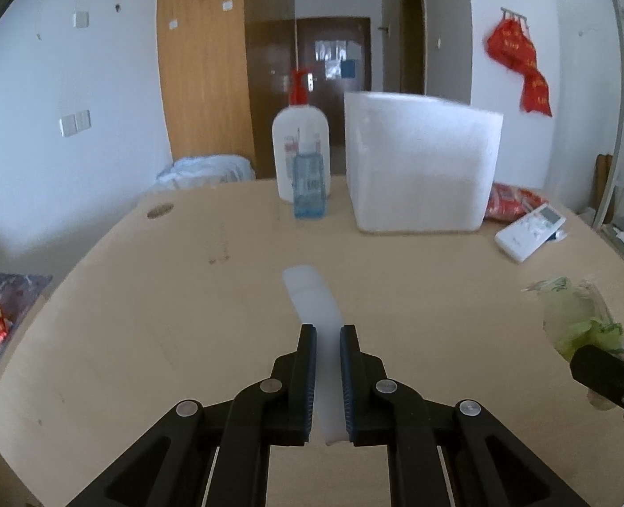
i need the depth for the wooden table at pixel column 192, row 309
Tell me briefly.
I'd say 9.4 inches.
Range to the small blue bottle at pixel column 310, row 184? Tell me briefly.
13.6 inches, roughly.
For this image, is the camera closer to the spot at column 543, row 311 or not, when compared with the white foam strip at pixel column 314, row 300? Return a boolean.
false
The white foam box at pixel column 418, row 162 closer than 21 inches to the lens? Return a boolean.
true
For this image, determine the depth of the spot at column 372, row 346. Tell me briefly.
Close to 7.7 inches.
